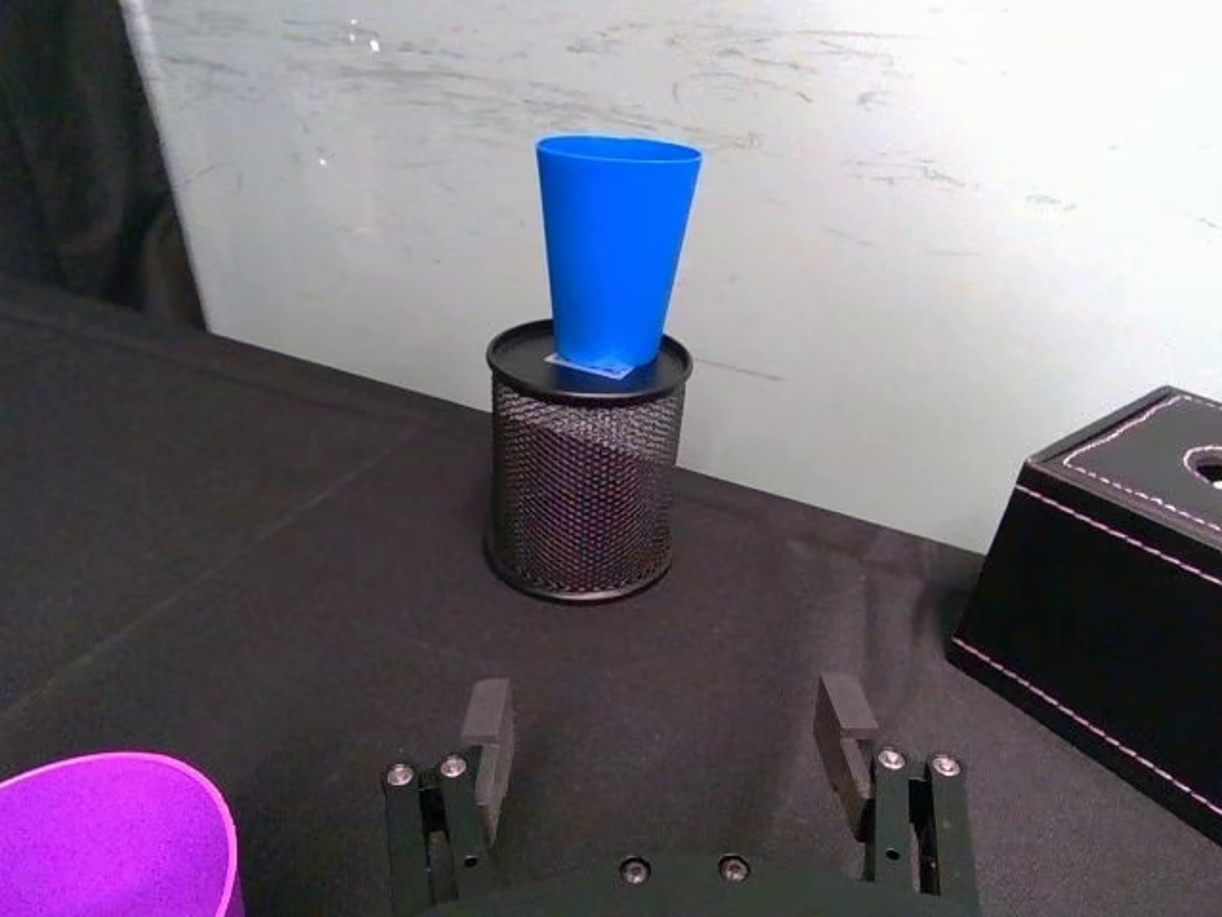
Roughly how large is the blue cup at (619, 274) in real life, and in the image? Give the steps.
Actual size ~ 9.3 cm
Opposite edges: (619, 138), (619, 369)
Apparent size = 369 - 138 = 231 px
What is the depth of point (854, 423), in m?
0.638
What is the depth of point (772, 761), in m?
0.256
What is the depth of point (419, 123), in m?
0.706
